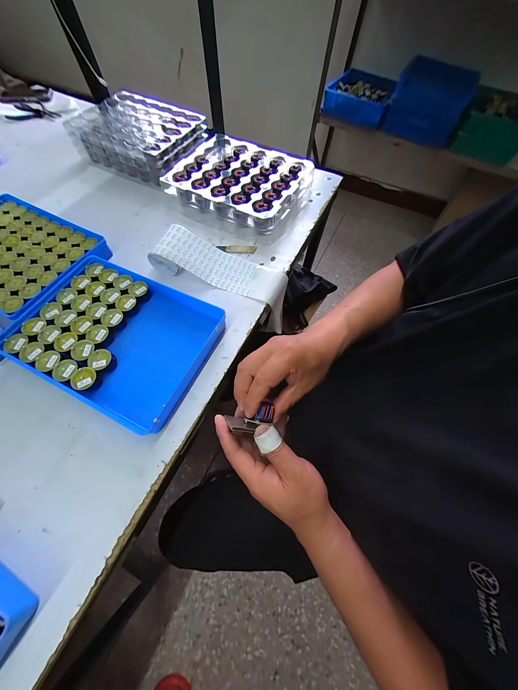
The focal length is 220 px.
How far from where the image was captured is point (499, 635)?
0.464ft

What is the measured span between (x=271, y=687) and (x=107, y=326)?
1235mm

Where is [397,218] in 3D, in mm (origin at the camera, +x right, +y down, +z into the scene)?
(966, -884, 1554)

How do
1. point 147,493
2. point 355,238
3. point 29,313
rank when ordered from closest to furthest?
point 147,493
point 29,313
point 355,238

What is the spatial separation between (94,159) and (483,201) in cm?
211.5

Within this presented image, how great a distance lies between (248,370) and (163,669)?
1175mm

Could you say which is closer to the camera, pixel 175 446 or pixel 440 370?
pixel 440 370

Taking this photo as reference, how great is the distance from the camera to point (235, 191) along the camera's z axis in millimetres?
514

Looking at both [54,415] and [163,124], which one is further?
[163,124]

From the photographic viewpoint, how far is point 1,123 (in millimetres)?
741

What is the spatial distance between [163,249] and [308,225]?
13.69 inches

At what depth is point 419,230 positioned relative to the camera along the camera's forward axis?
1.520 meters

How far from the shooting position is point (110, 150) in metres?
0.580

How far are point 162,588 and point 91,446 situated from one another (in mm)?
911

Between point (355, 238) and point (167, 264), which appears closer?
point (167, 264)

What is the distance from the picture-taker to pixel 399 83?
103.3 cm

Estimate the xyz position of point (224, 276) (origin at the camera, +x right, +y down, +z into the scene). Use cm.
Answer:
(-7.3, -14.5, 47.3)

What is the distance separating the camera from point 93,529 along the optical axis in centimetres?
28.9

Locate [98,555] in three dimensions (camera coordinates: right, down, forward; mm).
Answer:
(-200, 263, 277)

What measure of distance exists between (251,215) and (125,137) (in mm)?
454

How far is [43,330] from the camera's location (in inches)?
14.93

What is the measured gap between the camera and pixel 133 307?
410mm

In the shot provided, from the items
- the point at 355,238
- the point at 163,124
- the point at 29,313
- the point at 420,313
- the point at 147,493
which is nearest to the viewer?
the point at 420,313
